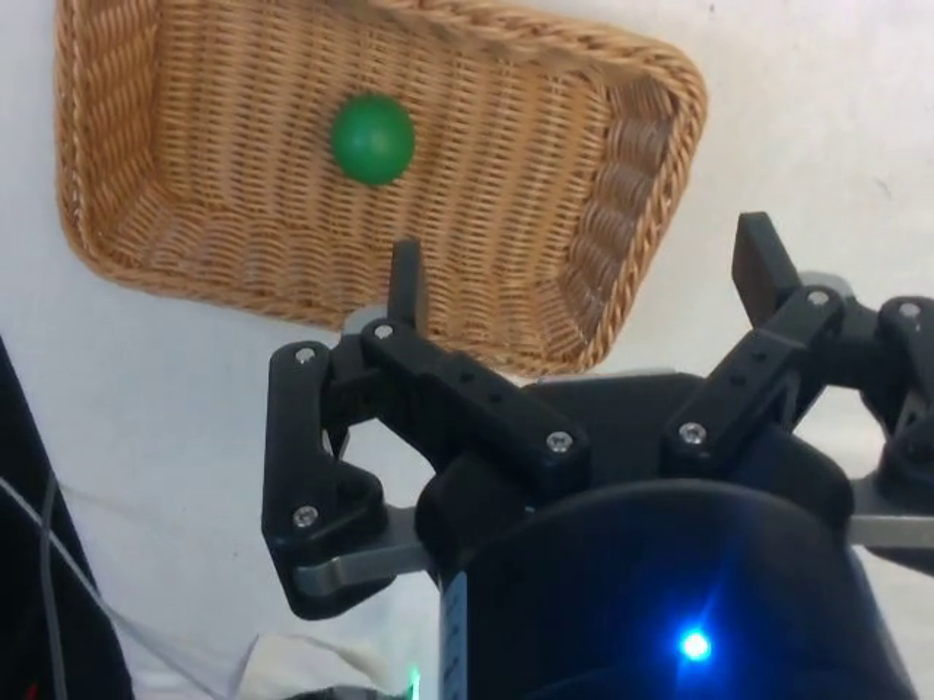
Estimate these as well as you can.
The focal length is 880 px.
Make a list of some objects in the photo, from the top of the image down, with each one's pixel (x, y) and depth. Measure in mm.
1. green ball: [372, 136], 442 mm
2. brown wicker basket: [546, 178], 489 mm

